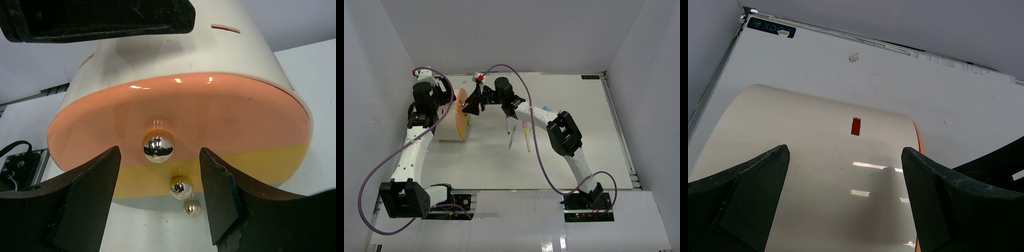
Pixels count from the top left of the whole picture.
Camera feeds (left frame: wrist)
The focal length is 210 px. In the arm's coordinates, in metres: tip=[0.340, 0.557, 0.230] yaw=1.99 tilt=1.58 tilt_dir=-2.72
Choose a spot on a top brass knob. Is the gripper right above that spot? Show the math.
Top brass knob: at (158, 146)
Where the gripper would land: (159, 151)
Offset right in the image ≈ 0.002 m
Offset up in the image ≈ -0.004 m
Image right, in the arm's axes = (cos(yaw), sin(yaw)) = (cos(1.99), sin(1.99)) = (-0.407, 0.913)
Image up, in the arm's axes = (-sin(yaw), cos(yaw)) = (-0.913, -0.407)
Move = offset right * image right + offset up * image up = 0.002 * (-0.407, 0.913) + (-0.004) * (-0.913, -0.407) = (0.003, 0.003) m
New position = tip + move = (0.340, 0.557) + (0.003, 0.003) = (0.343, 0.560) m
Length of the move = sqrt(0.003^2 + 0.003^2) = 0.004 m
Lined up (within 0.02 m)? 0.004 < 0.02, so yes
